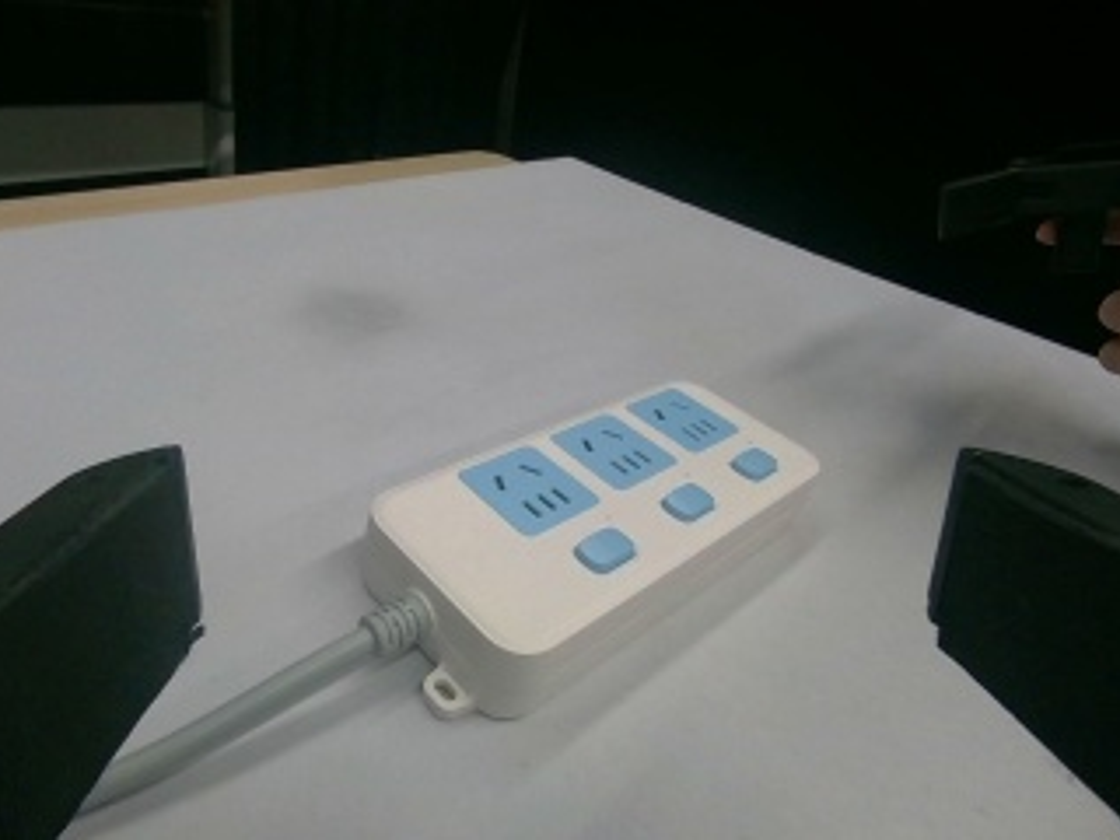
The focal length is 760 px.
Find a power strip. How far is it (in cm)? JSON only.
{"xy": [558, 537], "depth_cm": 22.4}
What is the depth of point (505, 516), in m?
0.228
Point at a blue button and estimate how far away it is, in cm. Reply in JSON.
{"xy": [603, 551], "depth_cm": 22.0}
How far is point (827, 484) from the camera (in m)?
0.325
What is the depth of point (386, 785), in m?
0.183
